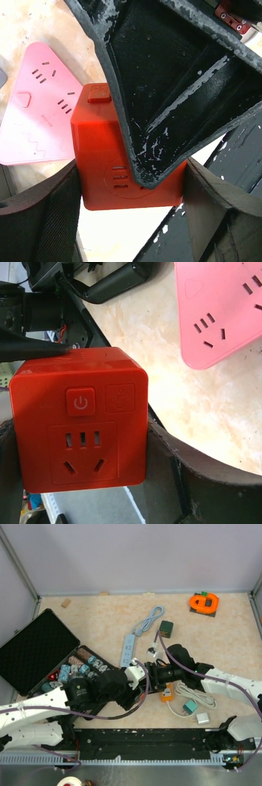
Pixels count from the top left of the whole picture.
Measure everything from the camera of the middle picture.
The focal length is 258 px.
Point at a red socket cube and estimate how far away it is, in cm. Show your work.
Pixel: (80, 417)
Endpoints: (14, 424), (148, 413)
Apparent span = √((148 - 14)² + (424 - 413)²) = 134 px
Actual span ≈ 5.8 cm
Distance = focal length · actual span / apparent span = 258 · 5.8 / 134 = 11.2 cm
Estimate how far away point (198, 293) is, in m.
0.18
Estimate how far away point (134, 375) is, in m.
0.11
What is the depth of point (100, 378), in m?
0.11
